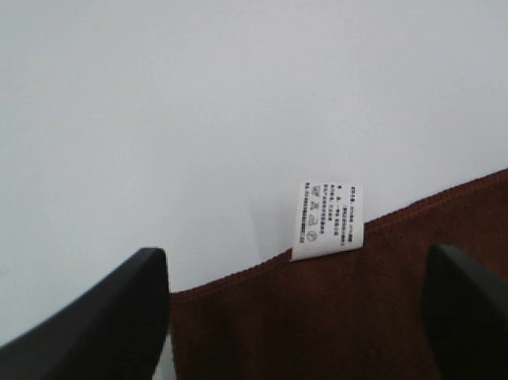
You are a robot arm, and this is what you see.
> Could you work out how far sideways the hand has to go to line up with the white tag at 326,221?
15 mm right
> Question for the scene: gripper goes 200 mm ahead in its facing direction — is the white tag at 326,221 still beyond it? Write 1 for yes and 0 for no.
0
